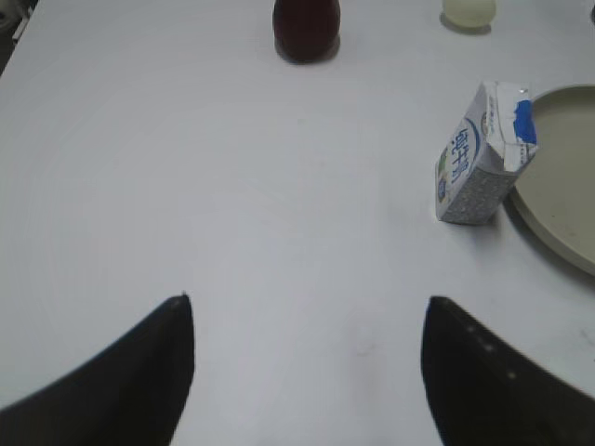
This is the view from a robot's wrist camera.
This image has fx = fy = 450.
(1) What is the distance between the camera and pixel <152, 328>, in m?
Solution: 0.098 meters.
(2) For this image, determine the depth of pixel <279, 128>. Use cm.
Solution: It's 44.8 centimeters away.
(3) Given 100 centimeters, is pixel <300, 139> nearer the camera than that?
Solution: Yes
